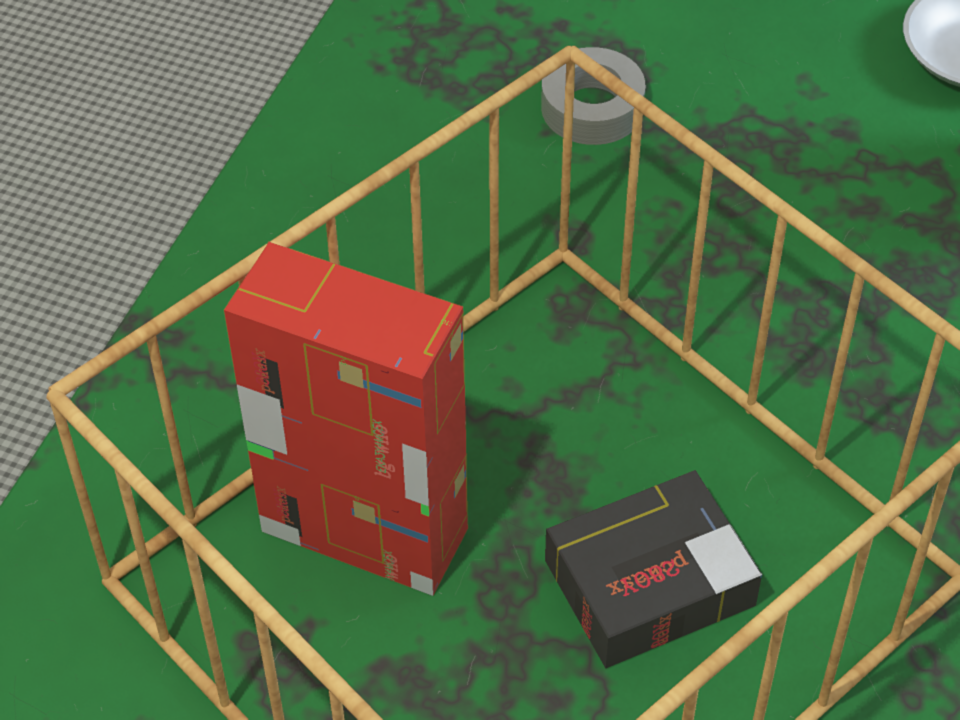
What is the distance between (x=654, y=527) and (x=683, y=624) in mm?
47

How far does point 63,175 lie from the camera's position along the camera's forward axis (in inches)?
76.31

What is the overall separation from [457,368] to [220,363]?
0.215m

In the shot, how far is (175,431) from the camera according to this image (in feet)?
2.993

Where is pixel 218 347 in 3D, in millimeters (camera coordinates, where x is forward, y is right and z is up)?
(1041, -135, 6)

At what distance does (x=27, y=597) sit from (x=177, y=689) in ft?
0.295

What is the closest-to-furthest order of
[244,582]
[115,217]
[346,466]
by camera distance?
[244,582]
[346,466]
[115,217]

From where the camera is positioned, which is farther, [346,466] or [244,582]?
[346,466]

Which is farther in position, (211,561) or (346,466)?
(346,466)

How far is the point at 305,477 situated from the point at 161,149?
1100 millimetres

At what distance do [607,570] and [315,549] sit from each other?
143mm

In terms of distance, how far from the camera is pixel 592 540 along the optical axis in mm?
933

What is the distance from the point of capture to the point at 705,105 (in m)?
1.144

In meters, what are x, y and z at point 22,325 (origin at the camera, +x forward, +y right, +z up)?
(1.827, -0.415, 0.031)

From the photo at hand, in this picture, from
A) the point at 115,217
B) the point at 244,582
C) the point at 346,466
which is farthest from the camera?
the point at 115,217

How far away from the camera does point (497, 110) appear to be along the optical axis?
0.938m

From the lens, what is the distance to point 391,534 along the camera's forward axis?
36.27 inches

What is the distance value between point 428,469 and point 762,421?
0.213 m

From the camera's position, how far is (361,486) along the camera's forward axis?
900 millimetres

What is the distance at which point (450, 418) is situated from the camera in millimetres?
875

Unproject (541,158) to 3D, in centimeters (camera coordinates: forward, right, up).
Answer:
(112.0, 3.4, 11.2)

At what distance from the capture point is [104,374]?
40.59 inches

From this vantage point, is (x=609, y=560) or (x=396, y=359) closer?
(x=396, y=359)
